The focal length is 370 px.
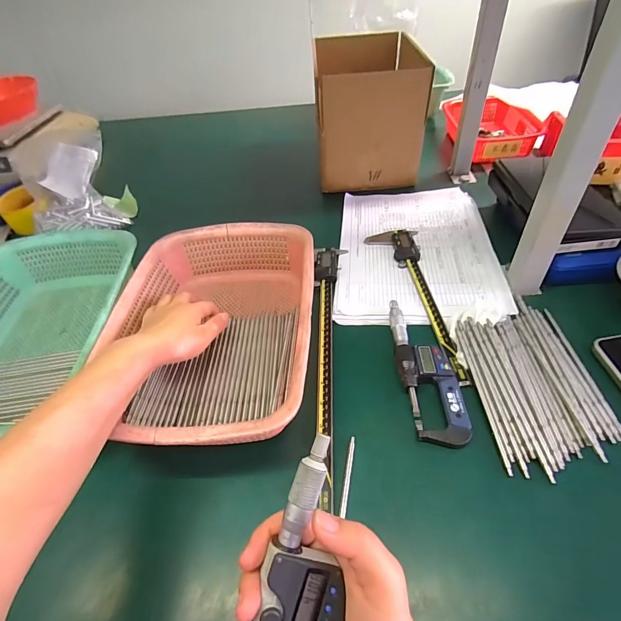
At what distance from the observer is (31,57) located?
1387 mm

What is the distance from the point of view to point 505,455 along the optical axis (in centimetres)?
34.0

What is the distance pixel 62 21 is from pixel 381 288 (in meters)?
1.645

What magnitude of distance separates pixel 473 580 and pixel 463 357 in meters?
0.202

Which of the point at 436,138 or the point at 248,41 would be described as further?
the point at 248,41

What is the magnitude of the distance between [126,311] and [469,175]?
608mm

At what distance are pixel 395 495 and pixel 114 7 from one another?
1.806 meters

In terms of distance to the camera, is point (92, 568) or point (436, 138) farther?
point (436, 138)

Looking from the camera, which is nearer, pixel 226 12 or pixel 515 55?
pixel 515 55

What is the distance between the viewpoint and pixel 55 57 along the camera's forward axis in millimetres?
1422

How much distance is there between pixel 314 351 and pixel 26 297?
43.2 centimetres

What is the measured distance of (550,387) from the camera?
376 millimetres

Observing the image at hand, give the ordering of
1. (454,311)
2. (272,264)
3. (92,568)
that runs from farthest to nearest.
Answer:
(272,264), (454,311), (92,568)

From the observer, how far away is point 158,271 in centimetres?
49.3

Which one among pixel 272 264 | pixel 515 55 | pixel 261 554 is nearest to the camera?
pixel 261 554

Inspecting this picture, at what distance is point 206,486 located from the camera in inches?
14.03

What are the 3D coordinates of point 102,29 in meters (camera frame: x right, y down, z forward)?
(-0.780, -1.053, 1.400)

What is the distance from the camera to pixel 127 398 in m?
0.305

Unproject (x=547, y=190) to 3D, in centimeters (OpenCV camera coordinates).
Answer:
(24.5, -12.4, 38.7)

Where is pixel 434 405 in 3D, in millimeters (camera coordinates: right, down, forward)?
(125, 96, 376)

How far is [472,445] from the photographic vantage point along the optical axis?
1.145 ft

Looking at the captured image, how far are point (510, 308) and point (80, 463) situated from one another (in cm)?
46.0

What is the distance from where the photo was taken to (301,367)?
0.345m
